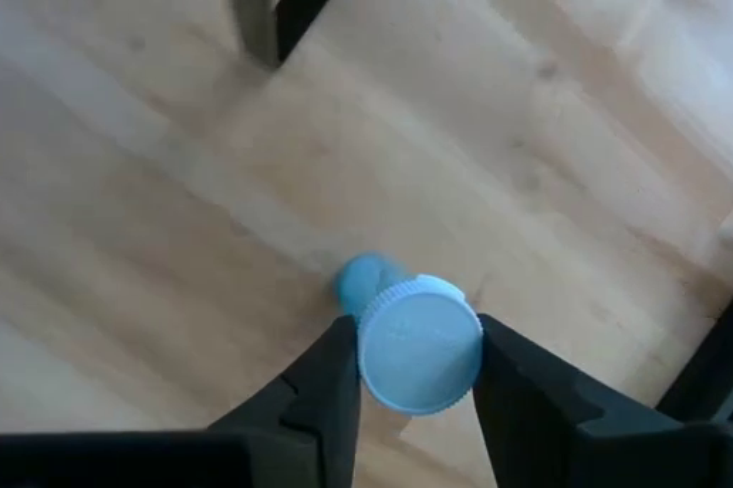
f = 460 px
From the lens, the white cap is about 9 cm away.
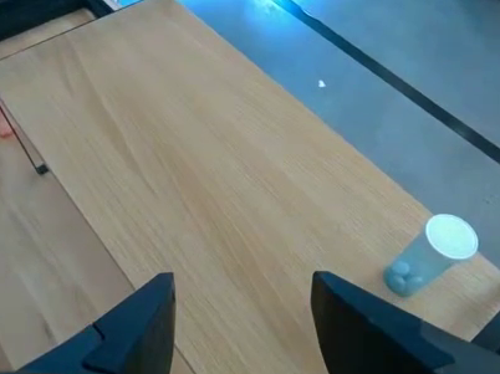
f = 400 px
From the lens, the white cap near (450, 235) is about 20 cm away.
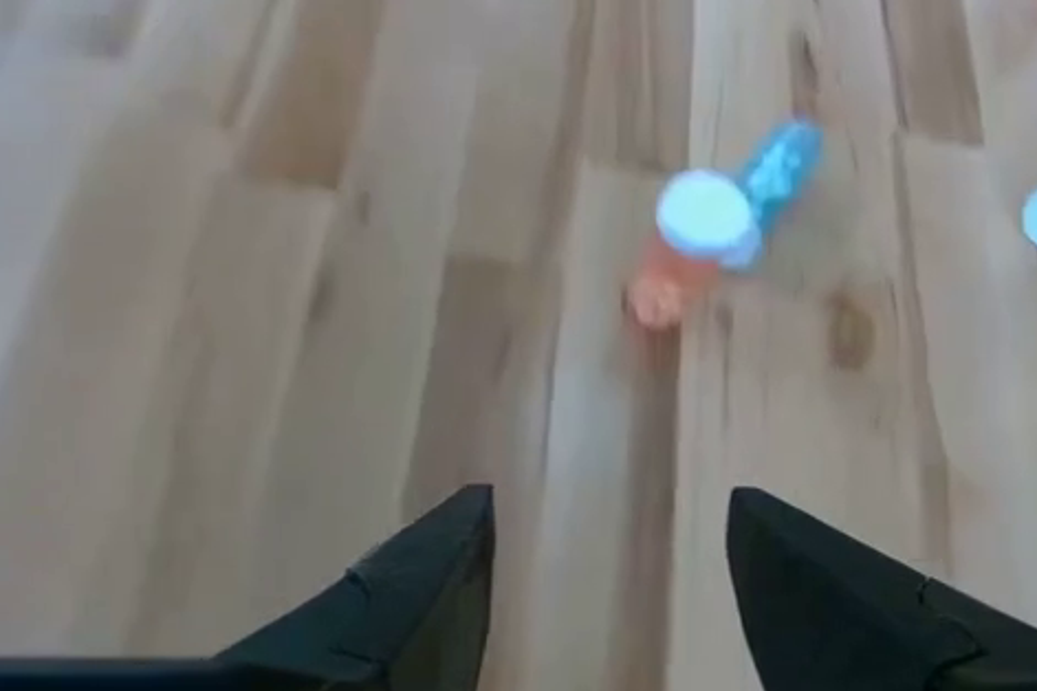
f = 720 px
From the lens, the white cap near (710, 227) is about 21 cm away.
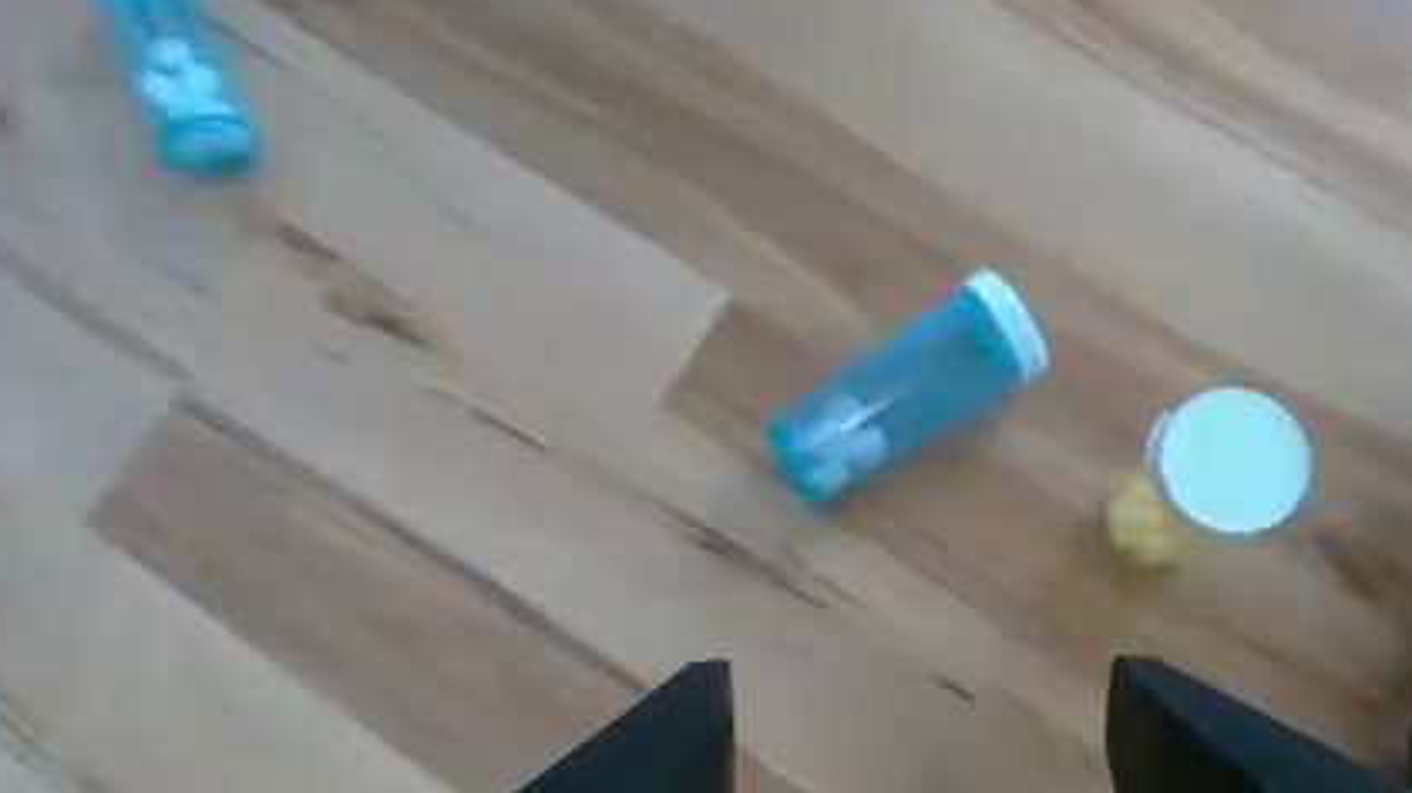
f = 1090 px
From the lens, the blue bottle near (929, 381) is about 24 cm away.
